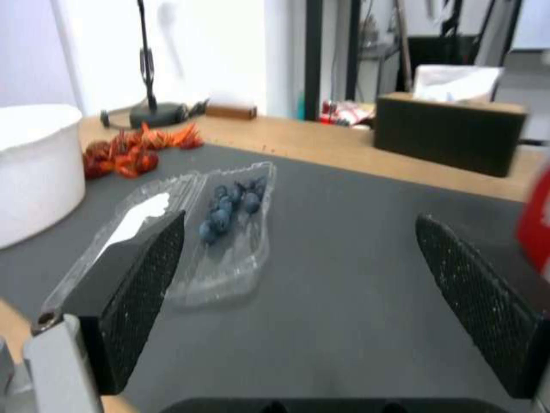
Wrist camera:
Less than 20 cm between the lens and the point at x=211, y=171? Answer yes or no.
no
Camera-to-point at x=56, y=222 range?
36.5 cm
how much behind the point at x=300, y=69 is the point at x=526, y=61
116.3 cm
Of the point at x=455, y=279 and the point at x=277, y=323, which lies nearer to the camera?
the point at x=455, y=279
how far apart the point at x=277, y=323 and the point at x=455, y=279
16.3 cm
